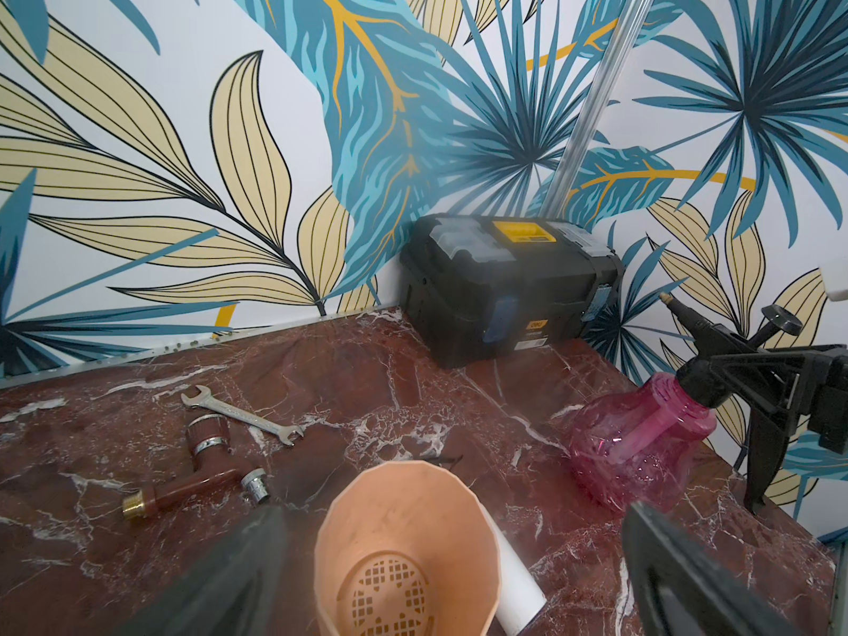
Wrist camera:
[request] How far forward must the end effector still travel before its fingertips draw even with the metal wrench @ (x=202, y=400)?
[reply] Around 10.8 inches.
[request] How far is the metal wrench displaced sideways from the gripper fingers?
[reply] 11.7 inches to the left.
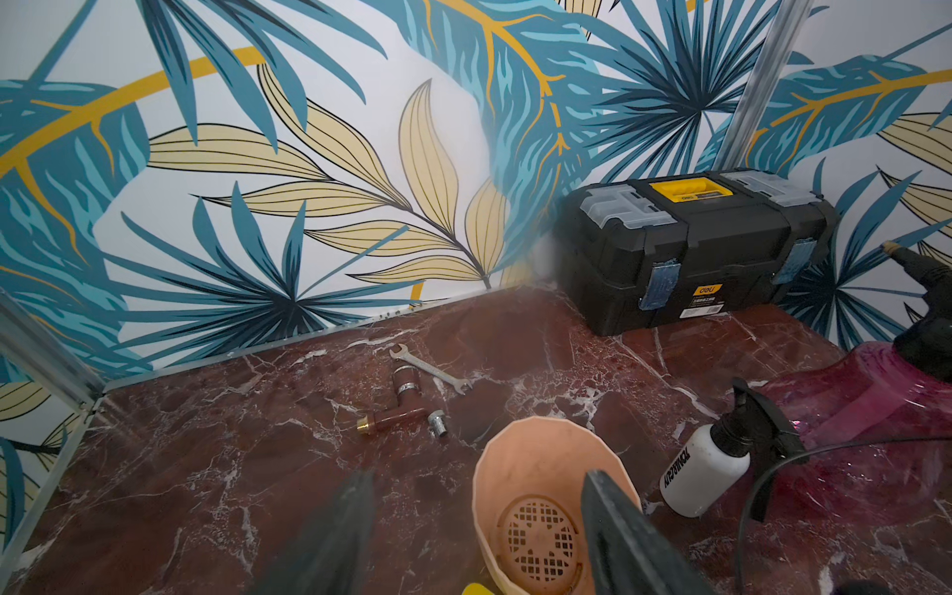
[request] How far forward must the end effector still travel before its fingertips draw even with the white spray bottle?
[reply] Around 6.1 inches.
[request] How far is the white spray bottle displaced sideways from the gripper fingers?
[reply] 8.9 inches to the right.
